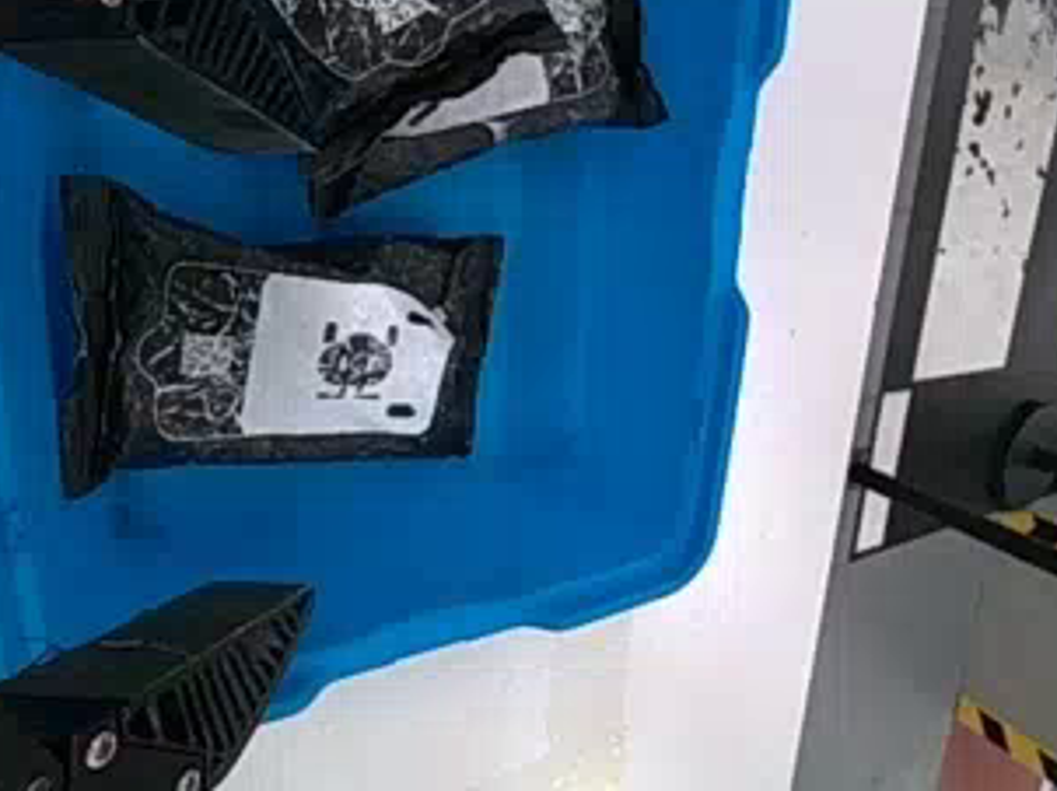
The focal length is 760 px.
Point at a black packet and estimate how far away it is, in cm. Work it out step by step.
Location: (274, 355)
Edge pixels: (79, 337), (485, 343)
Size in the image = sqrt((485 - 79)**2 + (343 - 337)**2) = 406 px
Actual size ~ 12.4 cm
Distance from the camera = focal length * actual size / size in the image = 760 * 12.4 / 406 = 23.2 cm
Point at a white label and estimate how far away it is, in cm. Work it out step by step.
Location: (351, 344)
Edge pixels: (253, 354), (441, 373)
Size in the image = sqrt((441 - 253)**2 + (373 - 354)**2) = 189 px
Actual size ~ 6.2 cm
Distance from the camera = focal length * actual size / size in the image = 760 * 6.2 / 189 = 24.9 cm
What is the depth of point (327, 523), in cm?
28.4
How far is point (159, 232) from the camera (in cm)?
21.2
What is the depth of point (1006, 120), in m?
1.748
